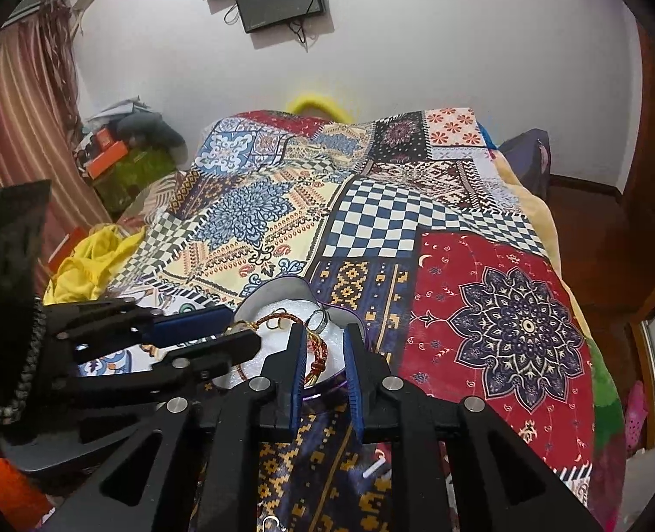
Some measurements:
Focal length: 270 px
[INFO] measured depth of the point at (295, 362): 4 in.
[INFO] the point at (293, 335) distance to camera: 4 in.
[INFO] the point at (276, 250) distance to camera: 10 in.
